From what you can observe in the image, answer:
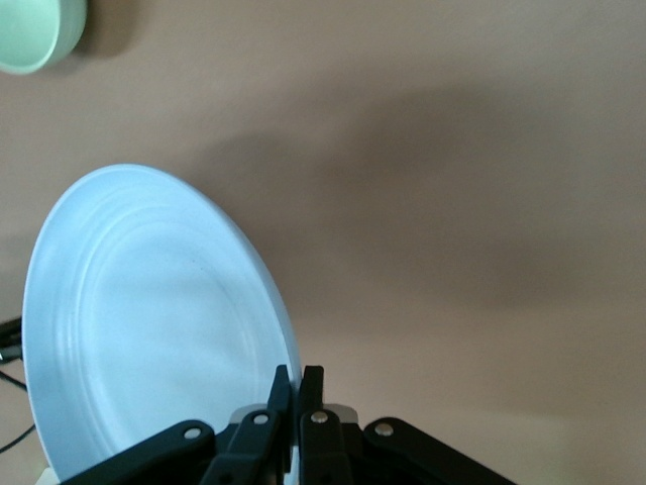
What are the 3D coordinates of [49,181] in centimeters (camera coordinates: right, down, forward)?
(-32.4, -7.4, 45.5)

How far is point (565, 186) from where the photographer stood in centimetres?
30.0

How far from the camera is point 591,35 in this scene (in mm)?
258

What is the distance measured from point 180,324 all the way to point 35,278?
83mm

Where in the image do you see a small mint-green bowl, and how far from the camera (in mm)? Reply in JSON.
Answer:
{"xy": [35, 30], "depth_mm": 366}

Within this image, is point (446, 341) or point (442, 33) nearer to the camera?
point (442, 33)

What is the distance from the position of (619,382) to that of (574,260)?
0.432 ft

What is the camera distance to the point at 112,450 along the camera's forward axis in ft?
0.714

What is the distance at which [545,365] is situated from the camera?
366 millimetres

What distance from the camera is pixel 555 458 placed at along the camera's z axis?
0.404 metres

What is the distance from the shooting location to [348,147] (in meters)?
0.339

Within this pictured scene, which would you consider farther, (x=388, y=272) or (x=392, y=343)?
(x=392, y=343)

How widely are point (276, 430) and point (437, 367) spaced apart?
1.073 feet

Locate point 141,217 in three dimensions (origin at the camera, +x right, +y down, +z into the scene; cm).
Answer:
(-8.8, -1.3, 18.6)

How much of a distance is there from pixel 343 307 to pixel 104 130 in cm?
31.3

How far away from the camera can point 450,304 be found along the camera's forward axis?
0.371m

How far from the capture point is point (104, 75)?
38.2cm

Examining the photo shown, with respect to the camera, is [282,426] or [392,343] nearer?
[282,426]
